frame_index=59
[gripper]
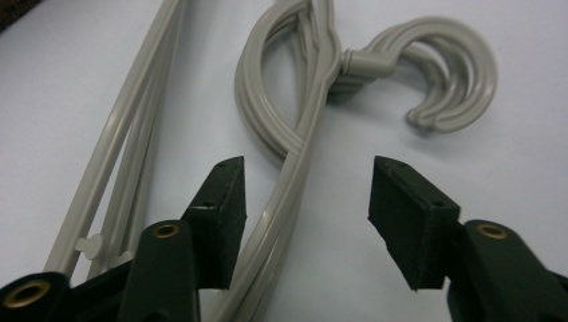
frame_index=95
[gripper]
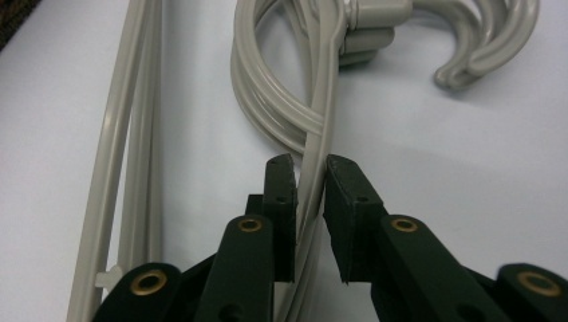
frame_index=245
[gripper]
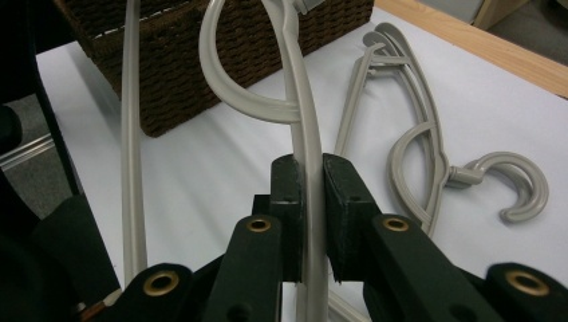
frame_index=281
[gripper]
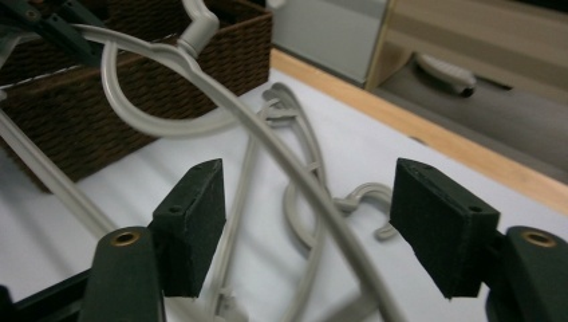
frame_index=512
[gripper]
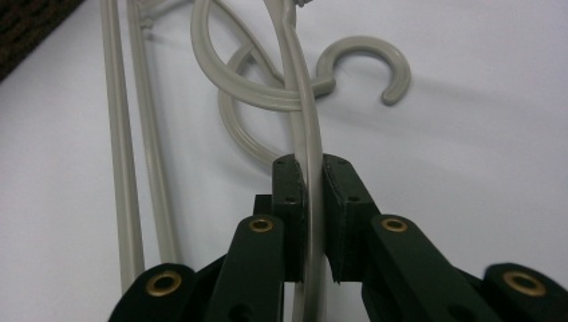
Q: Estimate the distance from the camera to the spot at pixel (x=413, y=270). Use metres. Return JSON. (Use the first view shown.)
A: {"answer_m": 0.076}
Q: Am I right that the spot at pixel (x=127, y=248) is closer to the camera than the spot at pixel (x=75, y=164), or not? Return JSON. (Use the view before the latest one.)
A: {"answer": true}
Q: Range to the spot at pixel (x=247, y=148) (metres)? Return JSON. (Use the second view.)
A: {"answer_m": 0.156}
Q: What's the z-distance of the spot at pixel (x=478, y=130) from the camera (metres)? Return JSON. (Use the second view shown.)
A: {"answer_m": 0.138}
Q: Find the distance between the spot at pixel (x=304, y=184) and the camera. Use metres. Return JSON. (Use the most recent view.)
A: {"answer_m": 0.096}
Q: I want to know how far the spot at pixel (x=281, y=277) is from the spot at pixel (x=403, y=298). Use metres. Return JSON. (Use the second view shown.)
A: {"answer_m": 0.032}
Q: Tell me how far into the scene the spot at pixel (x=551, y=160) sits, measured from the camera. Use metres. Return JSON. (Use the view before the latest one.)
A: {"answer_m": 1.357}
